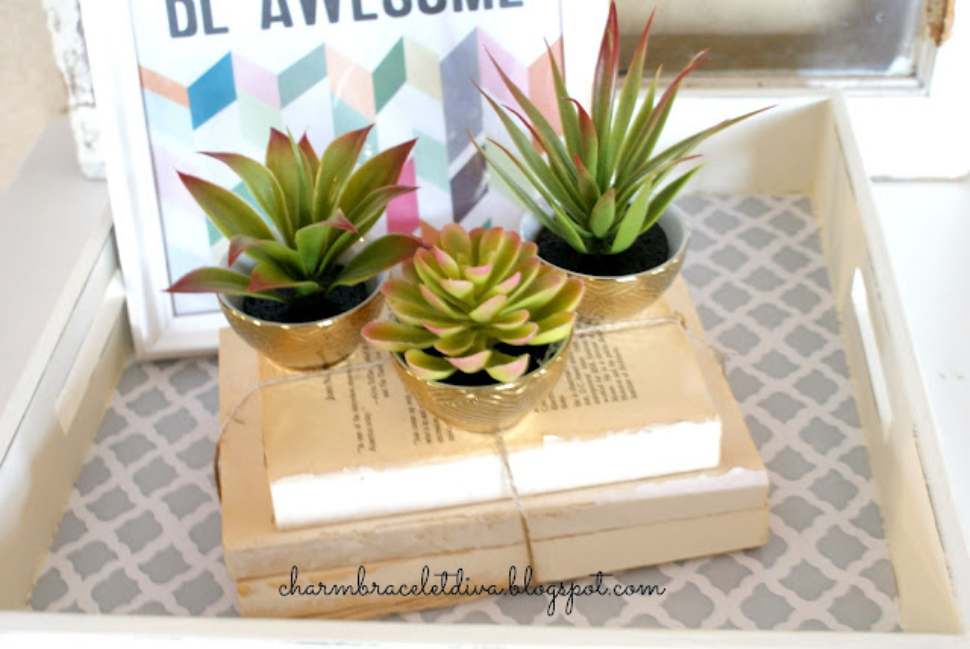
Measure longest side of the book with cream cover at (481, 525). Probably 21.2 centimeters.
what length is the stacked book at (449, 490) 21.0 centimeters.
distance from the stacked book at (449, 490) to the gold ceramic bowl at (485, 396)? Looks like 4.8 centimeters.
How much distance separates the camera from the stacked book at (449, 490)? Roughly 64.1 centimeters.
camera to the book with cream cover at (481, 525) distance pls The camera is 64.2 centimeters from the book with cream cover at (481, 525).
